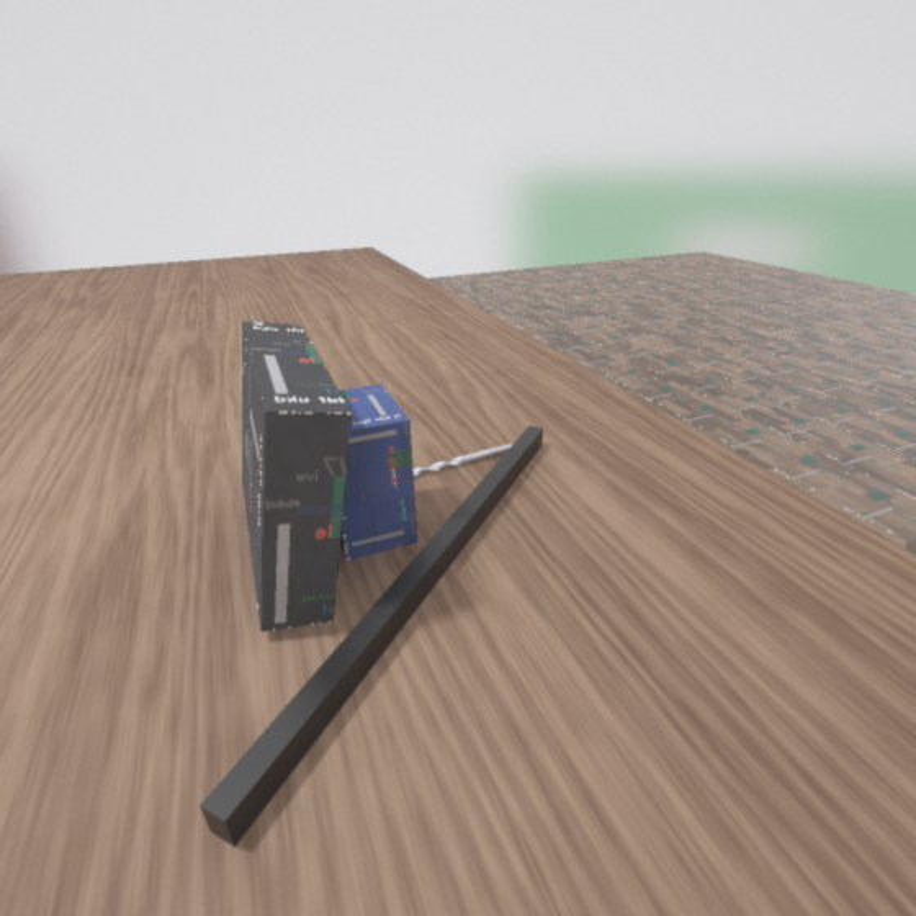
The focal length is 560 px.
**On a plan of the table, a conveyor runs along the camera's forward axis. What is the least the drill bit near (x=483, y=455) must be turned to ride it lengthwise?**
64 deg

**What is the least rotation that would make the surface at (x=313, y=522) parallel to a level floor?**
90 deg

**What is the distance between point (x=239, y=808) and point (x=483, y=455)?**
21.5 cm

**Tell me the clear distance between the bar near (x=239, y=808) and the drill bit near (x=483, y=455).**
0.4 cm

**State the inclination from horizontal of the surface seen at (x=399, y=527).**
90 deg

